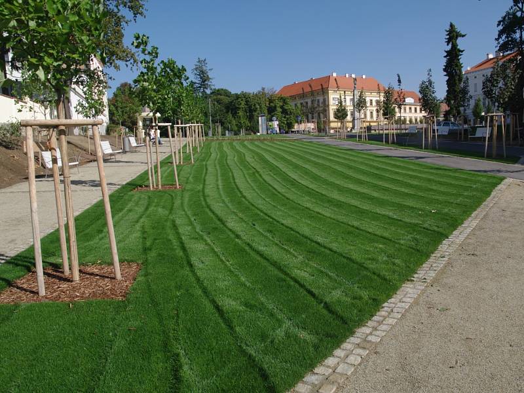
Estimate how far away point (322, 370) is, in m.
3.67
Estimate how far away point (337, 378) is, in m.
3.57
